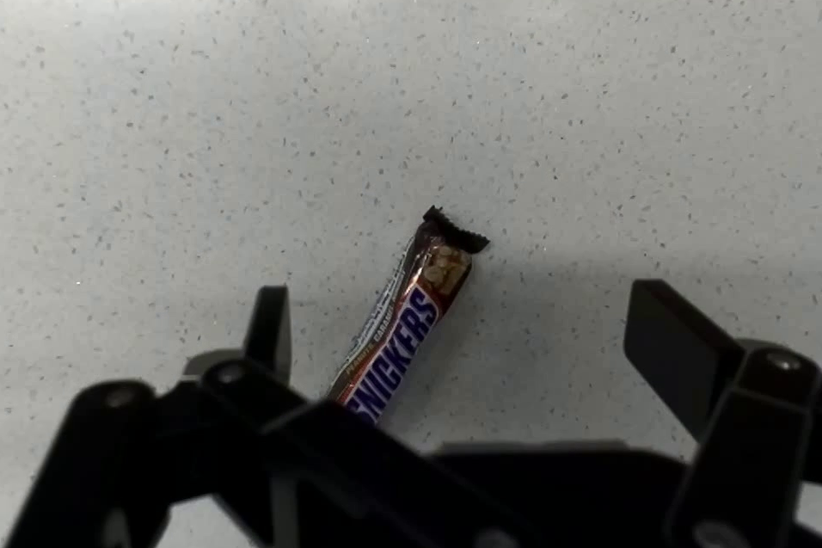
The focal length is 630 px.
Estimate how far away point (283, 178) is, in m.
0.31
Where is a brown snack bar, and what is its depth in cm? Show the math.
Pixel: (399, 338)
Opposite edges: (377, 300), (429, 332)
Apparent size = sqrt((429 - 377)^2 + (332 - 300)^2) = 61 px
Actual size: about 3.1 cm
Distance = focal length * actual size / apparent size = 630 * 3.1 / 61 = 32.0 cm
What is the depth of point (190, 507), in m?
0.33
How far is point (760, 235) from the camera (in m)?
0.33
